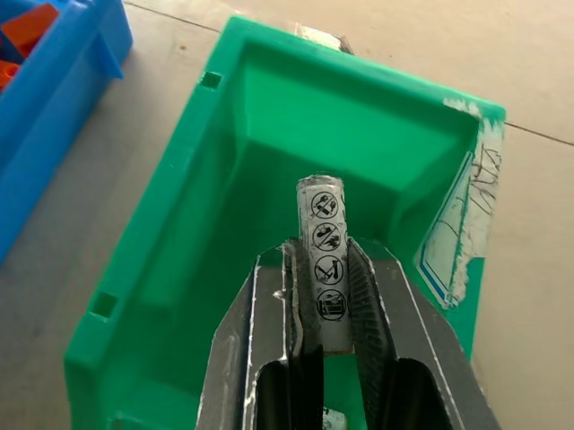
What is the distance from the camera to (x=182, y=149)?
0.419 feet

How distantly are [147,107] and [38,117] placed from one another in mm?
65

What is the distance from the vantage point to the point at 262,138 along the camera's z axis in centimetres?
20.3

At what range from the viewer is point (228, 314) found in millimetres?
66

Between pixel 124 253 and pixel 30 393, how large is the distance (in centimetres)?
9.9

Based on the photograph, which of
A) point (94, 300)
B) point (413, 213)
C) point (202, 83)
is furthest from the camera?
point (413, 213)

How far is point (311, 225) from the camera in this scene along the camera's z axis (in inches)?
3.64

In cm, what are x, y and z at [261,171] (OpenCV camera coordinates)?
(-1.2, -2.5, 20.2)

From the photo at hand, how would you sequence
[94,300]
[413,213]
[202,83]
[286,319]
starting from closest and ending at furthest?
[286,319] < [94,300] < [202,83] < [413,213]

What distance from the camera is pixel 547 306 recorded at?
0.626ft

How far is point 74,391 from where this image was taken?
0.105m

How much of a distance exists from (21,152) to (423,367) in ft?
0.608

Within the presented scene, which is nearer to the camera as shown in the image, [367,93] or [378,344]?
[378,344]

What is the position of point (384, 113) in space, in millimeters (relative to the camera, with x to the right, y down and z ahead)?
(44, -44, 154)

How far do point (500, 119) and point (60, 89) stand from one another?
0.202m

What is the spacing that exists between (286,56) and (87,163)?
12.5cm

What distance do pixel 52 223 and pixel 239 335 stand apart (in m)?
0.166

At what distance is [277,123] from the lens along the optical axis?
0.184 meters

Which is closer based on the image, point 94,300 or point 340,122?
point 94,300

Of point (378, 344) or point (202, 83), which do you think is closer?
point (378, 344)

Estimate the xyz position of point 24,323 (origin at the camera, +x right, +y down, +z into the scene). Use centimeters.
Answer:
(-12.1, 5.1, 16.5)

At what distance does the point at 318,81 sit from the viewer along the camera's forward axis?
150 millimetres

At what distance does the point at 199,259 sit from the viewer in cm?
18.2
